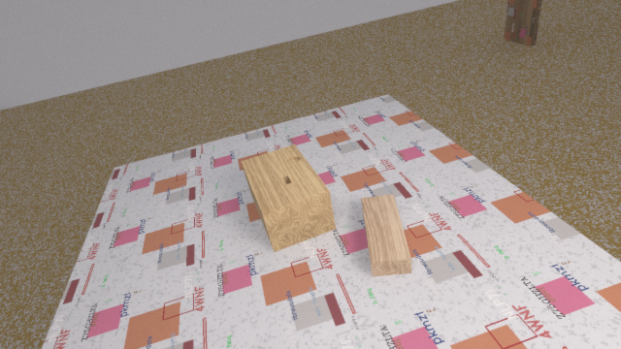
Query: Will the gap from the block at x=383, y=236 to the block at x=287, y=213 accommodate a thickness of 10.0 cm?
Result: Nope.
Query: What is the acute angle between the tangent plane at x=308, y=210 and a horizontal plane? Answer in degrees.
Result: 90°.
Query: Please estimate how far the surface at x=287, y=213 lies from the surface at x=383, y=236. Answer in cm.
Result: 14.1 cm.
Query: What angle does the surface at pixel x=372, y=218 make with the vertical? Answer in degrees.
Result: 90°.
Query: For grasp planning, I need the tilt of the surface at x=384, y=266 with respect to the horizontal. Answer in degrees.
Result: 89°.
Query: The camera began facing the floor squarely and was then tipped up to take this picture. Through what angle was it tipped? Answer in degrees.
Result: 58°.
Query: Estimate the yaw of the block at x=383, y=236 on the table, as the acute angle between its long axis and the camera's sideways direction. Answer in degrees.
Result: 88°.
